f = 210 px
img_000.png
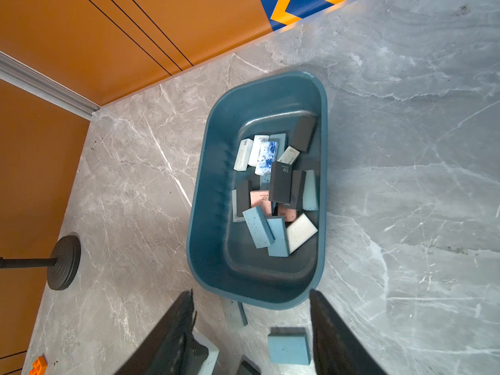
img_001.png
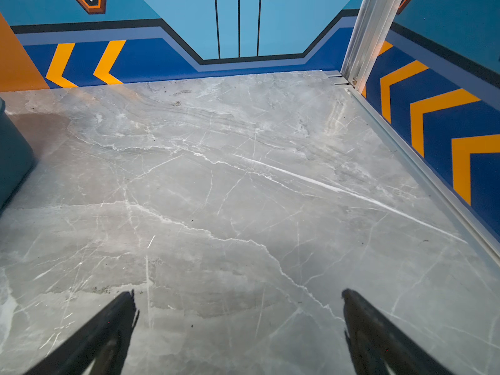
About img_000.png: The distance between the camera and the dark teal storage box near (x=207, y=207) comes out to 0.289 meters.
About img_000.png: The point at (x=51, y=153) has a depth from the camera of 0.569 meters.
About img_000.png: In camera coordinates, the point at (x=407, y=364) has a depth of 0.195 meters.
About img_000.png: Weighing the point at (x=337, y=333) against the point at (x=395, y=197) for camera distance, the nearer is the point at (x=337, y=333).
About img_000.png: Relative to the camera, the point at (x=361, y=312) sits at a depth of 0.219 meters.
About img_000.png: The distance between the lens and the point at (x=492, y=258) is 0.184 meters.
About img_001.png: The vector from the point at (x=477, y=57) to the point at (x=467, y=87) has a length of 0.030 meters.
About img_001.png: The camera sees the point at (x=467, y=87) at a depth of 0.269 meters.
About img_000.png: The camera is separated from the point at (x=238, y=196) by 0.294 meters.
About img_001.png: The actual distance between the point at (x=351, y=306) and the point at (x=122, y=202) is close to 0.210 meters.
